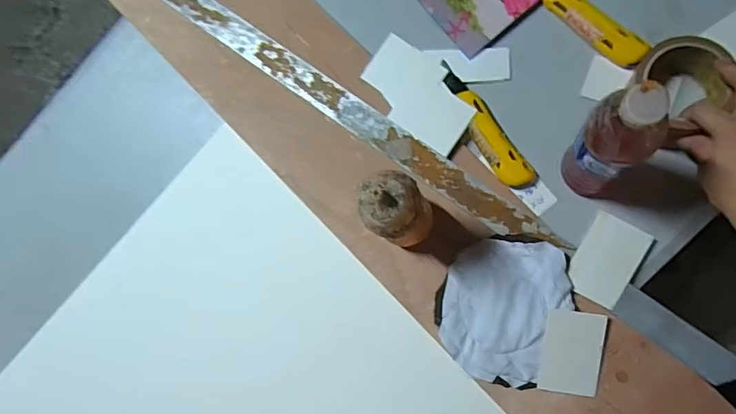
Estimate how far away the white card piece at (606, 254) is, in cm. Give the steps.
Edge pixels: (629, 223), (586, 298)
True span: about 9.4 cm
Apparent span = sqrt((629 - 586)^2 + (298 - 223)^2) = 86 px
Focal length: about 500 px
Depth = focal length * true span / apparent span = 500 * 9.4 / 86 = 54.7 cm
